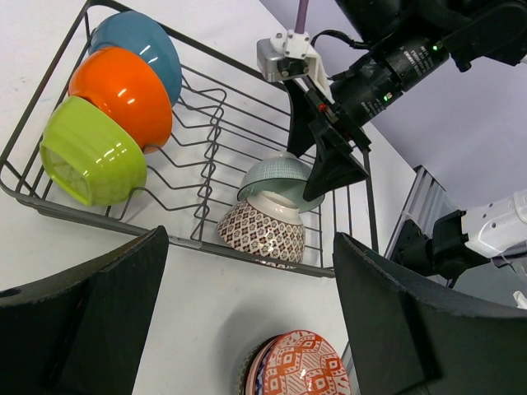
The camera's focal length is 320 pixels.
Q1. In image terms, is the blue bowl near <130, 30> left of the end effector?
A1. yes

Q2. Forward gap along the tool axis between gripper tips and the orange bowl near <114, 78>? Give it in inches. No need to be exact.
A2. approx. 8 inches

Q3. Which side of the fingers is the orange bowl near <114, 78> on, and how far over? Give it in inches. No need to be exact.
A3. left by 5 inches

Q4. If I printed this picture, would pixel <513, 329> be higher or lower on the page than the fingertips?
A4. lower

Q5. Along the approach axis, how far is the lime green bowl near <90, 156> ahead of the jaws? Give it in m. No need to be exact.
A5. approx. 0.12 meters

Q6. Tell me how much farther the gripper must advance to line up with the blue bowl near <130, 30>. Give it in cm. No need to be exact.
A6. approx. 26 centimeters

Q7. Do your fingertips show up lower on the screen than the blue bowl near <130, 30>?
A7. yes

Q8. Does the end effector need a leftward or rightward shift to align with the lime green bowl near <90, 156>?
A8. left

